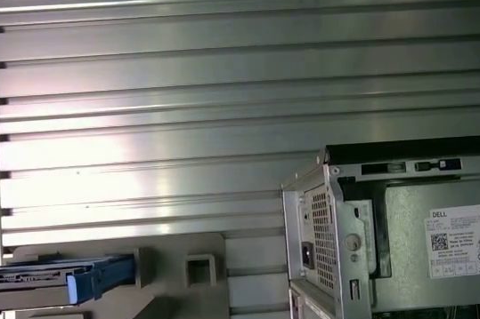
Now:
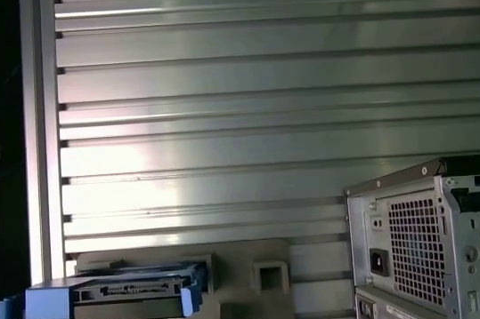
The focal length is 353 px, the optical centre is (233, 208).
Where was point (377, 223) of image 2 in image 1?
[306, 216]
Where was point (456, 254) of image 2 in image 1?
[338, 242]
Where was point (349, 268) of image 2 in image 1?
[286, 262]
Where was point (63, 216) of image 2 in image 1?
[1, 209]
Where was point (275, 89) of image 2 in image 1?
[213, 83]
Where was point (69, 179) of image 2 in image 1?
[9, 173]
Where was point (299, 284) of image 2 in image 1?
[236, 278]
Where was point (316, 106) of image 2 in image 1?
[254, 100]
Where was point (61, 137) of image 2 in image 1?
[0, 131]
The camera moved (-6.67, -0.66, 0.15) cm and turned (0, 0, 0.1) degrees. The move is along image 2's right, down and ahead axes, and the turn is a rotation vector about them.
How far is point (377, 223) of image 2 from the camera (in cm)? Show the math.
Match in image 1: (306, 216)
Lens distortion: small
Without the rotation = (306, 216) rotated by (0, 0, -0.1) degrees = (306, 216)
Shift in x = 306 − 377 = -71 px
Pixels from centre = 306 − 233 = 73 px
Depth = (focal length × move right − pixels from centre × move ahead) / shift = (353 × (-6.67) − 73 × 0.15) / (-71) = (-2354.51 − 10.95) / (-71) = -2365.46 / (-71) = 33.3 cm
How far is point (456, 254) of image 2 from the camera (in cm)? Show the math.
Match in image 1: (338, 242)
Lens distortion: small
Without the rotation = (338, 242) rotated by (0, 0, -0.1) degrees = (338, 242)
Shift in x = 338 − 456 = -118 px
Pixels from centre = 338 − 233 = 105 px
Depth = (focal length × move right − pixels from centre × move ahead) / shift = (353 × (-6.67) − 105 × 0.15) / (-118) = (-2354.51 − 15.75) / (-118) = -2370.26 / (-118) = 20.1 cm
